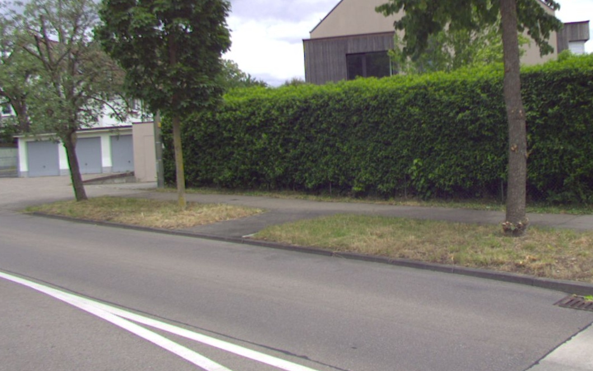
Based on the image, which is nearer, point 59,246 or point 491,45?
point 59,246

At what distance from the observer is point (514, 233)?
24.7 feet

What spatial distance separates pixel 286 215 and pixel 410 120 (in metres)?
3.62

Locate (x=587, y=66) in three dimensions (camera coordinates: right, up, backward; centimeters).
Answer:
(547, 217, -984)

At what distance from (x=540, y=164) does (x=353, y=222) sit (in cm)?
397

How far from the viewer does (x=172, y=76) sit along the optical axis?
482 inches

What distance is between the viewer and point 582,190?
33.9 ft

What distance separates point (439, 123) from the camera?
1230 cm

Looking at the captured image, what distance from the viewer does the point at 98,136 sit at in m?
34.1

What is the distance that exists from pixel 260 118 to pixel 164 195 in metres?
4.43

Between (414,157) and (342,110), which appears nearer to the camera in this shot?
(414,157)

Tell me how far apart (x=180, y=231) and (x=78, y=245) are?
177 centimetres

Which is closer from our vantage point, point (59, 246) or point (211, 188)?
point (59, 246)

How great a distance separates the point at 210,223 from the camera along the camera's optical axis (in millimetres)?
11823

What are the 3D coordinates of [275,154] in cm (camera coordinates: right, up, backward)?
(-56, 87, -1633)

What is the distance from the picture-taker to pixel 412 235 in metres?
8.57

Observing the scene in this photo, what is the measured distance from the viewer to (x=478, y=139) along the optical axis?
1229 cm

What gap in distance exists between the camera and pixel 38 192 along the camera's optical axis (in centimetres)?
2471

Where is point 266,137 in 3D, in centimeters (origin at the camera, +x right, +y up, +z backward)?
(-84, 139, -1648)

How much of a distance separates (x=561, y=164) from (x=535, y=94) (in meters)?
1.45

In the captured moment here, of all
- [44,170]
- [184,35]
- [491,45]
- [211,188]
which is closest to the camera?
[184,35]

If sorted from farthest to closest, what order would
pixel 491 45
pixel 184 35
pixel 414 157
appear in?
pixel 491 45 > pixel 414 157 > pixel 184 35

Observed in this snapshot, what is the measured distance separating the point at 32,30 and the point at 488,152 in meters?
13.5
